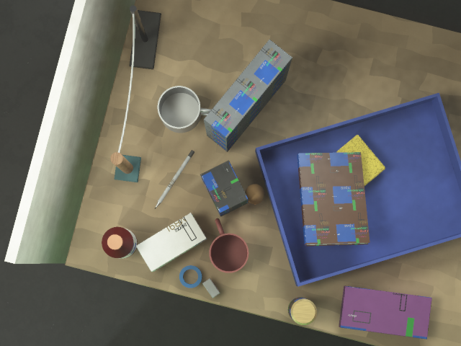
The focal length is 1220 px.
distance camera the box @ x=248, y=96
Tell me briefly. Depth: 7.6ft.
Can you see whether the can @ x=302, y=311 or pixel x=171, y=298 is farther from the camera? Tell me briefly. Looks like pixel x=171, y=298.
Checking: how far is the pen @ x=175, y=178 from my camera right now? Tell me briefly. Maybe 8.6ft.
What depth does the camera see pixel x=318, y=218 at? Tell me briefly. Approximately 8.2ft.
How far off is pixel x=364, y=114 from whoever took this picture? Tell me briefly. Roughly 8.6ft from the viewpoint.
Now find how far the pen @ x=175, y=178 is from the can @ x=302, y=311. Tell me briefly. Estimated: 1.3ft.
